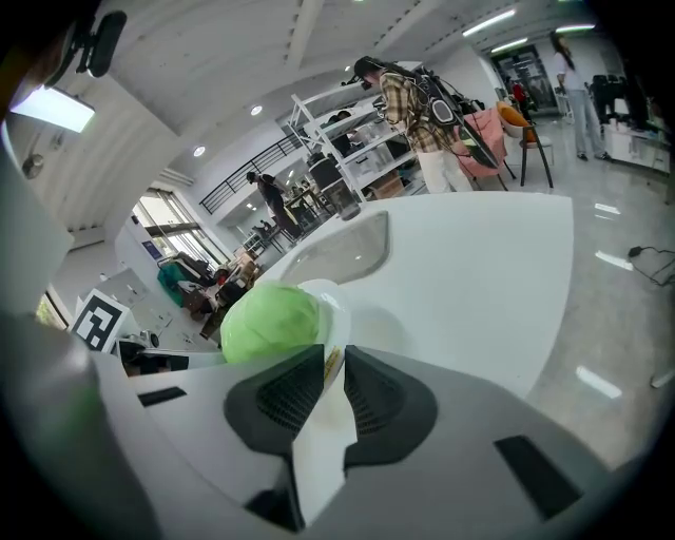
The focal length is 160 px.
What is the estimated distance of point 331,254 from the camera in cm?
41.2

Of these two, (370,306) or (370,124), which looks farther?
(370,124)

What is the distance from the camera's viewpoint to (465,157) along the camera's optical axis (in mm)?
1188

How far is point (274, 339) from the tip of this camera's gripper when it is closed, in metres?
0.040

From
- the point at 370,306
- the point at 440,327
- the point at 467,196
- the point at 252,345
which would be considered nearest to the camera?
the point at 252,345

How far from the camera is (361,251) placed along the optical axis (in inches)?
13.08

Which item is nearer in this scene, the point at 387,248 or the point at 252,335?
the point at 252,335

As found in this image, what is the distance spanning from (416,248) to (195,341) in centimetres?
257.4

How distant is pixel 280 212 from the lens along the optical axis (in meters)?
3.057

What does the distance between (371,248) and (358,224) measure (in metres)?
0.182

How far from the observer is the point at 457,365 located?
0.334 ft

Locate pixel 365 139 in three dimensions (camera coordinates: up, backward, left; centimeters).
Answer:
(179.1, -187.1, -41.0)

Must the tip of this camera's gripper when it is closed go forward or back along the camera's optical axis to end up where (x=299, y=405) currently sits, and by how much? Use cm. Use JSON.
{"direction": "back", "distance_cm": 2.8}

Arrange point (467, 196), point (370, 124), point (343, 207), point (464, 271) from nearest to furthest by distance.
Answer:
1. point (464, 271)
2. point (467, 196)
3. point (343, 207)
4. point (370, 124)

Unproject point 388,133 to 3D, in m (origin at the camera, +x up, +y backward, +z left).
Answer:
(1.835, -1.748, -0.718)

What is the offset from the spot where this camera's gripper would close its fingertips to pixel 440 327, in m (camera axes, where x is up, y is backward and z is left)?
(-0.007, -0.029, -0.110)

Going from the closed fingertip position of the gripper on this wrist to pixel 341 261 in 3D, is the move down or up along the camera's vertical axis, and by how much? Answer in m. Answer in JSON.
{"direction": "up", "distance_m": 0.067}

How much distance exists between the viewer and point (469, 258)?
0.547ft

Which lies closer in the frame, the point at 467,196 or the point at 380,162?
the point at 467,196

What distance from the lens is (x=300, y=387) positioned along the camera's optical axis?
8.0cm

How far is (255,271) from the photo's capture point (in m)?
3.323

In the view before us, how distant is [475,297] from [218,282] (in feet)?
10.880

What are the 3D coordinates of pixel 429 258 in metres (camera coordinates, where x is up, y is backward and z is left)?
(0.012, -0.210, -0.135)

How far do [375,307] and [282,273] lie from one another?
41.3 centimetres

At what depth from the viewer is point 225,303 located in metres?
2.422

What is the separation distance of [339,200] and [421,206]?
0.939 feet

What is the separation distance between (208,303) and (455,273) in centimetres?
328.4
